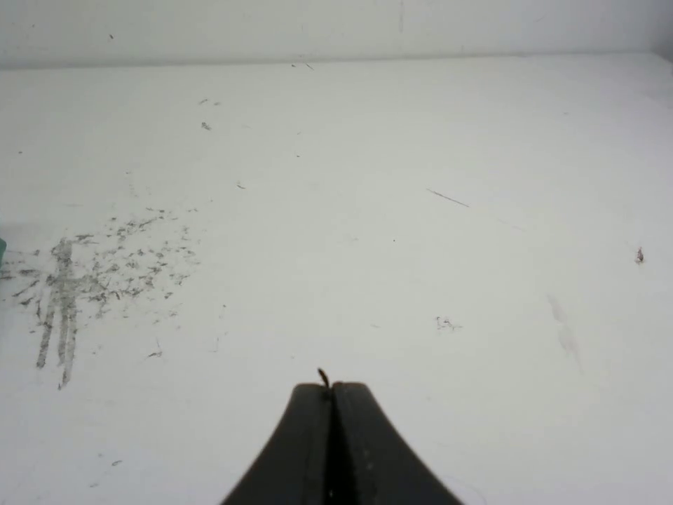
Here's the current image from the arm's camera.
Pixel (494, 408) is at a depth of 322 mm.
The depth of pixel (179, 300) is 382 mm.
The distance of pixel (179, 300) from pixel (650, 213) is about 353 mm.
Pixel (622, 288) sits 412 mm from the camera.
Pixel (421, 223) lies at roughly 469 mm from the camera.
Pixel (39, 428) and pixel (139, 92) differ in depth, and the closer of them is pixel (39, 428).
